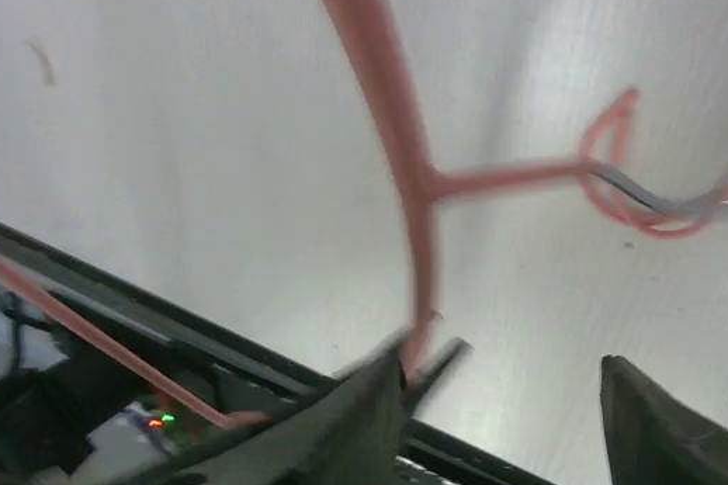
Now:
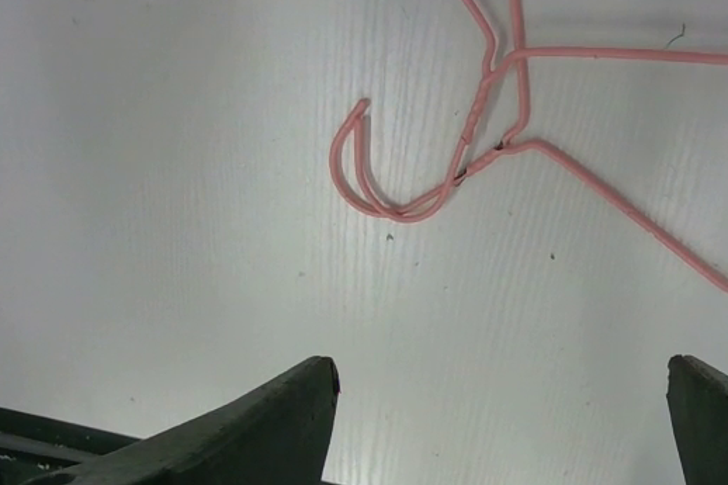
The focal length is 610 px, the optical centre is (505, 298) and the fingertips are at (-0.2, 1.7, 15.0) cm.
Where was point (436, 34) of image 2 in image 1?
out of view
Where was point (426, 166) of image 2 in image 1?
[693, 178]
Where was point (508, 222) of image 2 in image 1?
out of view
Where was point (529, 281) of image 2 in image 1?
out of view
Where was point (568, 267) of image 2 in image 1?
out of view
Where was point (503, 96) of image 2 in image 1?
out of view
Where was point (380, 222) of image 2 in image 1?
[621, 229]
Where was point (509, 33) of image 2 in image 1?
out of view
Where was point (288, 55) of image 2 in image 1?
[554, 31]
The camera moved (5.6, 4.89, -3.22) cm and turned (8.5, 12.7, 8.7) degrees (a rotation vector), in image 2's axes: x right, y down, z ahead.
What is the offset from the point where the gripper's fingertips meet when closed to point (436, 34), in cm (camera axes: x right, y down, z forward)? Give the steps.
Same point in image 1: out of view, so can't triangulate
Depth by eye ≈ 29.0 cm
Right of the camera ≈ -3.3 cm
Down from the camera ≈ -12.7 cm
From the fingertips = (right, down, depth) - fingertips = (-3.3, -12.7, 29.0) - (-0.2, 1.7, 15.0) = (-3.1, -14.4, 14.0) cm
Between the fingers? no
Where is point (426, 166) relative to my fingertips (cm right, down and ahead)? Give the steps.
Same point in image 1: (693, 178)
Lens distortion: small
With the camera's turn undone = (693, 178) rotated by (-8.5, -12.7, -8.7) degrees = (538, 257)
Parallax in x = 538 - 426 = 112 px
Pixels from centre = 538 - 505 = 33 px
Depth = (focal length × move right - pixels from centre × move ahead) / parallax = (610 × 5.6 - 33 × (-3.22)) / 112 = (3416 - (-106.26)) / 112 = 3522.26 / 112 = 31.4 cm
Right of the camera = (x - centre x) × depth / focal length = (426 - 505) × 31.4 / 610 = -4.1 cm
Down from the camera = (y - centre y) × depth / focal length = (166 - 298) × 31.4 / 610 = -6.8 cm
From the fingertips = (right, down, depth) - fingertips = (-4.1, -6.8, 31.4) - (-0.2, 1.7, 15.0) = (-3.9, -8.5, 16.4) cm
Between the fingers? no
